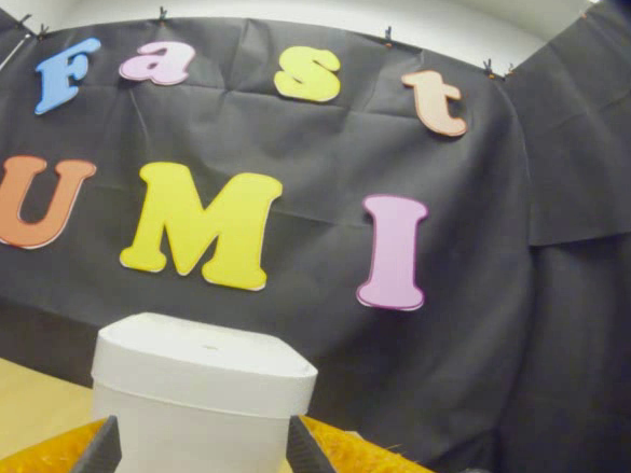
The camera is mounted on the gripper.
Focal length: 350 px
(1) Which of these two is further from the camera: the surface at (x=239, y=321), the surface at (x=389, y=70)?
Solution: surface at (x=389, y=70)
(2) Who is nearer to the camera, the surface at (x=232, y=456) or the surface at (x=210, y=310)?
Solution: surface at (x=232, y=456)
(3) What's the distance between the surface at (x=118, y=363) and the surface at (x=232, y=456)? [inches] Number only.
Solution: 5.4
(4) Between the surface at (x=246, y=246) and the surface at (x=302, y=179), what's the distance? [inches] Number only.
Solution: 9.3
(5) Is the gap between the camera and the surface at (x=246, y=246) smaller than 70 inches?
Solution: yes
